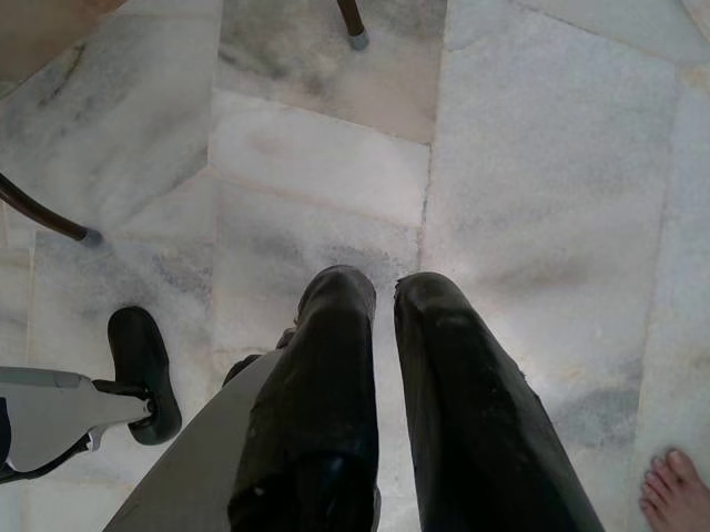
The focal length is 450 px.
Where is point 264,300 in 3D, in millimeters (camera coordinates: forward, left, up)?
(635, 128, -54)

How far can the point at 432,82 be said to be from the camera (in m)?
0.62

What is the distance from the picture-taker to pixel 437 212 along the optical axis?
0.63 meters

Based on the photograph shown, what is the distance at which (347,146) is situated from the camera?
62.7cm

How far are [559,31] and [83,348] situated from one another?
814 mm

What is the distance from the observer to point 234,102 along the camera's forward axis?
2.066ft

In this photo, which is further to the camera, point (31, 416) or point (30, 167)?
point (30, 167)

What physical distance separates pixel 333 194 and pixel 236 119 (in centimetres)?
17.4

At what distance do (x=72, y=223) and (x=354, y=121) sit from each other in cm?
40.4

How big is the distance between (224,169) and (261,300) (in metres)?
0.20

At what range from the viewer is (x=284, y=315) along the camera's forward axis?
0.64 metres

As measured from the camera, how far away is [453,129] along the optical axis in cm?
62.3

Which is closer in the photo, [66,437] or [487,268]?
[66,437]

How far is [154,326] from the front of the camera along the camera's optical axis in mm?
636

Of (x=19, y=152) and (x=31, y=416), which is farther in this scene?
(x=19, y=152)

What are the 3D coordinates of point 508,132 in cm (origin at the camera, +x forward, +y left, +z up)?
(62.2, -21.6, 18.3)

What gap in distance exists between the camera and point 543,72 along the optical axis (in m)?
0.62
